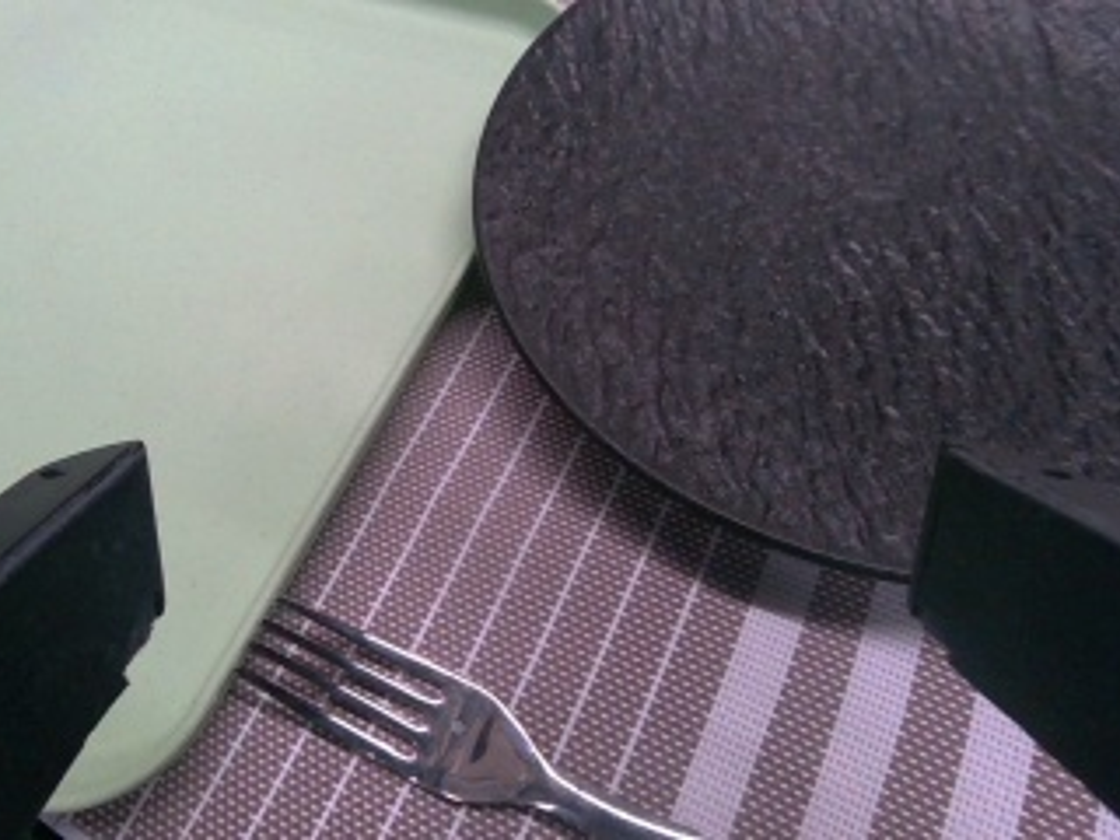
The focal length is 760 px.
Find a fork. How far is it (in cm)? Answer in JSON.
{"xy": [439, 729], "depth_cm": 16.5}
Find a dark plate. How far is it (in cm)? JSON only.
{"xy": [841, 208], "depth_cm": 20.1}
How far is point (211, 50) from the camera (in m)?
0.275
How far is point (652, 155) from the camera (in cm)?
21.1
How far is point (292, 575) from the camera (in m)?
0.179
